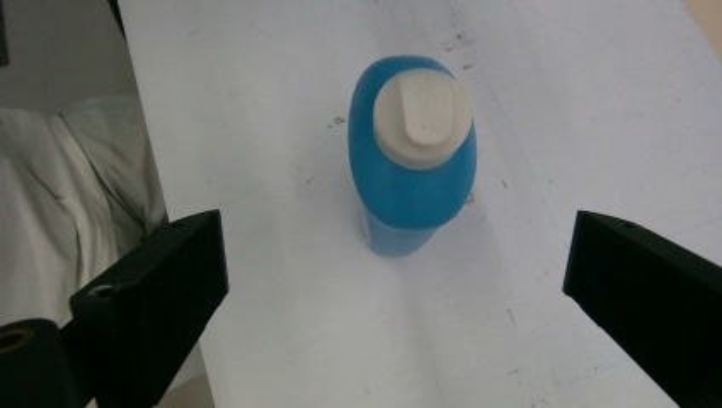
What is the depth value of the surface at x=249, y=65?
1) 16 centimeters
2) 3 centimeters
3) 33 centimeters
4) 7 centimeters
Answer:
3
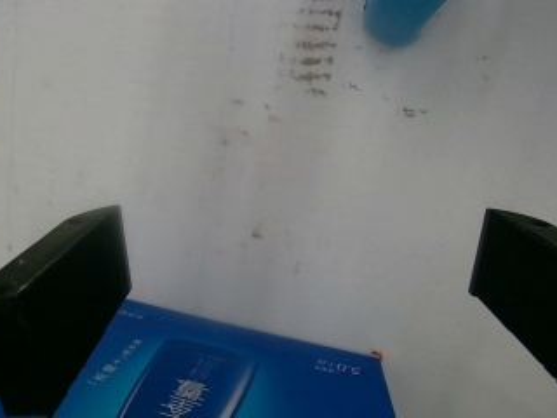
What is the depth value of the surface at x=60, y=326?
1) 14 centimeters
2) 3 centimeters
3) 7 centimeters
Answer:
3
